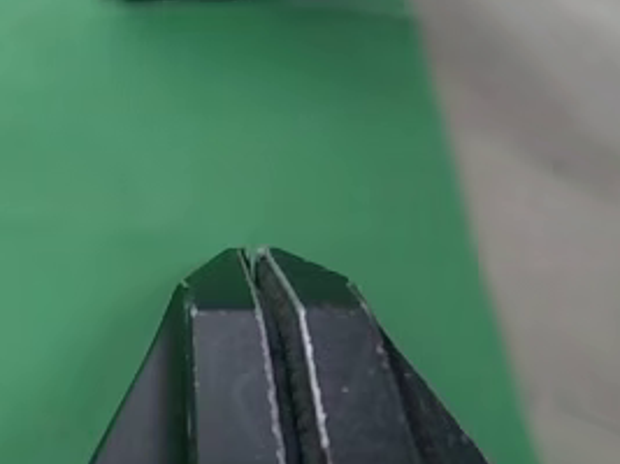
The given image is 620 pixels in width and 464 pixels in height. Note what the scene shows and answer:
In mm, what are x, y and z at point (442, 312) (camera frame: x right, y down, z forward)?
(16, 10, 115)

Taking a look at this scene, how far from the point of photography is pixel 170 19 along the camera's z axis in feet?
0.39

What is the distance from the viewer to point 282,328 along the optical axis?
73 mm

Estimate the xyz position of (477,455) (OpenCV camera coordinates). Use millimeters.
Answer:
(12, 16, 67)

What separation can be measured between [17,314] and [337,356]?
39 millimetres

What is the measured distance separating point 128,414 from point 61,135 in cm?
4.8

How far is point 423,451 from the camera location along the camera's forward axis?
0.217 feet

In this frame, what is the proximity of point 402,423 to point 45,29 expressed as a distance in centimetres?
7.1

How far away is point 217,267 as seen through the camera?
0.269 ft

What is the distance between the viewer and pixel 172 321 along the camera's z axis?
0.07 metres

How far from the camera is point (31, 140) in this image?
0.10 metres

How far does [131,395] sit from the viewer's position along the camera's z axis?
69 mm

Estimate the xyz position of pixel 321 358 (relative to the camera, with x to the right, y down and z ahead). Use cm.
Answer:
(0.1, 0.9, 7.0)

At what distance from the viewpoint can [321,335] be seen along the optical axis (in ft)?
0.23

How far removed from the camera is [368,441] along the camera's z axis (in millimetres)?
65
